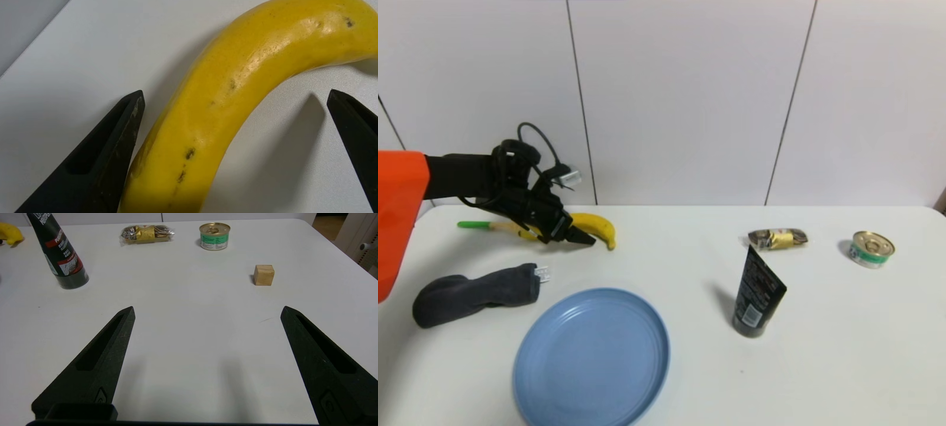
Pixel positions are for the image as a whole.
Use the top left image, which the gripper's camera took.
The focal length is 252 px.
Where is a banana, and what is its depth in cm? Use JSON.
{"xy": [217, 115], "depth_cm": 9.7}
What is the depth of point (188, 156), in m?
0.094
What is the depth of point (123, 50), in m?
0.144
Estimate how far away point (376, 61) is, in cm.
14.4
